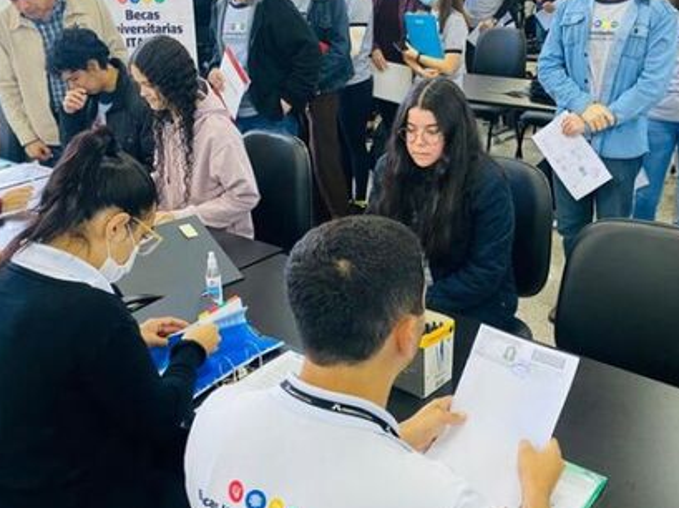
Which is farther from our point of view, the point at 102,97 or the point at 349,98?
the point at 349,98

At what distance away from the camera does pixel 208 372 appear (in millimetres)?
1495

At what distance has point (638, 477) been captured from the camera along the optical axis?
3.73 ft

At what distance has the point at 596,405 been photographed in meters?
1.31

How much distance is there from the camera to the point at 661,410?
4.21ft

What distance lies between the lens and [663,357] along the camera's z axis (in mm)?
1653

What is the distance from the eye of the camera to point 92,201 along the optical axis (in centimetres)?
127

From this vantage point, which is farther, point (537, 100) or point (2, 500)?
point (537, 100)

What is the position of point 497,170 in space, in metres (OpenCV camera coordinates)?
(0.42, -0.22, 1.88)

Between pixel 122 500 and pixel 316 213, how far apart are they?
2615mm

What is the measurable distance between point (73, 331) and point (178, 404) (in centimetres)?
25

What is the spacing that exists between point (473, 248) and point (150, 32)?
2.35 m

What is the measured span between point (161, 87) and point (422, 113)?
3.12 ft

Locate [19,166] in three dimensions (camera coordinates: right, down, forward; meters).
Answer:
(-1.29, -0.35, 2.91)

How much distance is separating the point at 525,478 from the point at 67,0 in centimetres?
302

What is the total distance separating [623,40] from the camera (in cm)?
234

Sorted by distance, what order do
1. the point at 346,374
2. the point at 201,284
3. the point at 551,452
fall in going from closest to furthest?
the point at 346,374, the point at 551,452, the point at 201,284

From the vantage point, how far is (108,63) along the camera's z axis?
2557mm

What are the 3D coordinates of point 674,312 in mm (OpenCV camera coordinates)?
(773, 136, 1625)

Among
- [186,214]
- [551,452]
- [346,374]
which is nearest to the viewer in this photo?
[346,374]

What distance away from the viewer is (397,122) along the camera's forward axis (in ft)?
6.32

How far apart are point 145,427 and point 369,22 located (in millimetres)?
3126

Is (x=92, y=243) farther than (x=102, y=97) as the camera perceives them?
No
